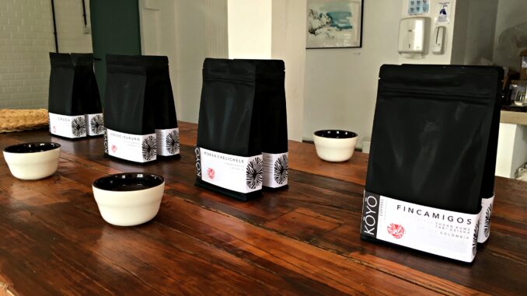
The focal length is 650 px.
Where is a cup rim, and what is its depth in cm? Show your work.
Pixel: (129, 176)
Edge pixels: (92, 183), (164, 179)
Apparent size = √((164 − 92)² + (183 − 179)²) = 72 px
Physical size ≈ 9.5 cm
Distance from the camera = focal length × physical size / apparent size = 650 × 9.5 / 72 = 85.8 cm
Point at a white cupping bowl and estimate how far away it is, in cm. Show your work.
Pixel: (129, 197)
Edge pixels: (96, 201), (162, 193)
Apparent size = √((162 − 96)² + (201 − 193)²) = 66 px
Physical size ≈ 8.4 cm
Distance from the camera = focal length × physical size / apparent size = 650 × 8.4 / 66 = 82.7 cm
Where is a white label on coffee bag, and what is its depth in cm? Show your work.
Pixel: (420, 227)
Edge pixels: (362, 211), (476, 241)
Apparent size = √((476 − 362)² + (241 − 211)²) = 118 px
Physical size ≈ 13.4 cm
Distance from the camera = focal length × physical size / apparent size = 650 × 13.4 / 118 = 73.8 cm
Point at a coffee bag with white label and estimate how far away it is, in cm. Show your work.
Pixel: (431, 157)
Edge pixels: (417, 248), (443, 67)
Apparent size = √((443 − 417)² + (248 − 67)²) = 183 px
Physical size ≈ 20.8 cm
Distance from the camera = focal length × physical size / apparent size = 650 × 20.8 / 183 = 73.9 cm
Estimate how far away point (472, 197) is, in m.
0.712
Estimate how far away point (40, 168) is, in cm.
102.5
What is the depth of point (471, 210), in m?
0.713
